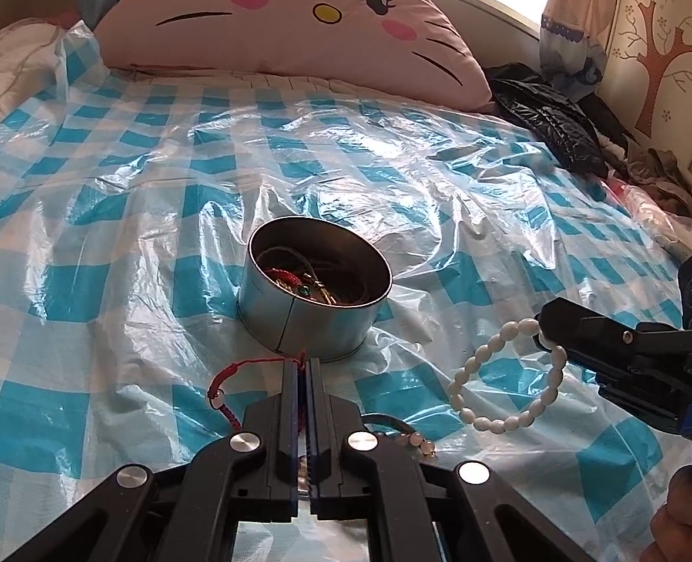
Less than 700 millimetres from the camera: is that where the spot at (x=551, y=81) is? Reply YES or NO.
NO.
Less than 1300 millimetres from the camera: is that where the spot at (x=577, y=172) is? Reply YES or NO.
YES.
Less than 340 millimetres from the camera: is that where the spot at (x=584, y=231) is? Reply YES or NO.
NO.
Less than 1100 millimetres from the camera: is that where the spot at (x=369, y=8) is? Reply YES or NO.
YES.
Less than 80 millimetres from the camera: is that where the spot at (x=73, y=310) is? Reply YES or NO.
NO.
